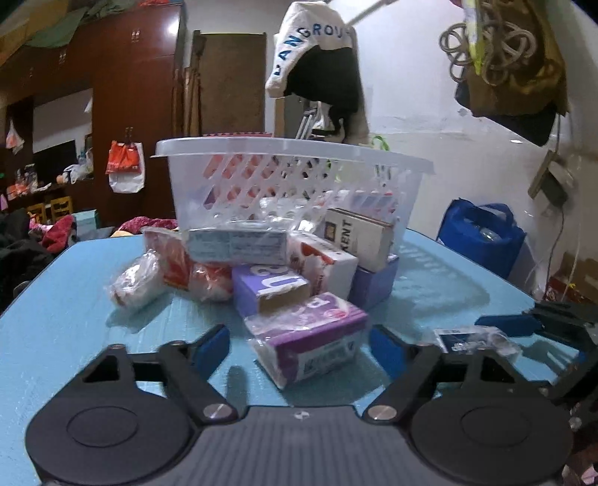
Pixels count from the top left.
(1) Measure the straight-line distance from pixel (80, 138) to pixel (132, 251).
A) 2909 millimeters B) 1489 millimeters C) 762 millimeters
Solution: A) 2909 millimeters
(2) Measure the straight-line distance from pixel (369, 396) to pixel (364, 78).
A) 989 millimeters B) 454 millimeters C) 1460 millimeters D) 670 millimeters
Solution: C) 1460 millimeters
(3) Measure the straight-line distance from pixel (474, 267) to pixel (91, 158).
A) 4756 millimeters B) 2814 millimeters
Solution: B) 2814 millimeters
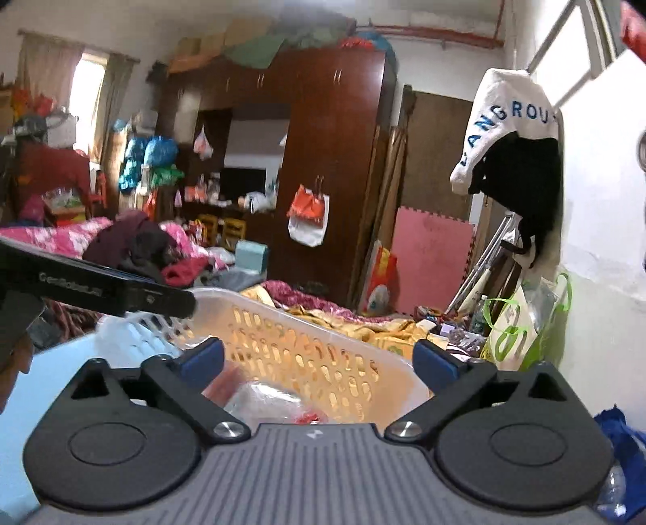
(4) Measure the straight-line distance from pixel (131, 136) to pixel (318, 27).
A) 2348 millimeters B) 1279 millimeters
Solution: A) 2348 millimeters
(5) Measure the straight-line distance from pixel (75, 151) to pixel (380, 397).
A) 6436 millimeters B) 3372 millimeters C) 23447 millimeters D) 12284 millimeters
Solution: B) 3372 millimeters
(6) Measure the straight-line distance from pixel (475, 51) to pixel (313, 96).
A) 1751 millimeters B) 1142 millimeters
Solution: A) 1751 millimeters
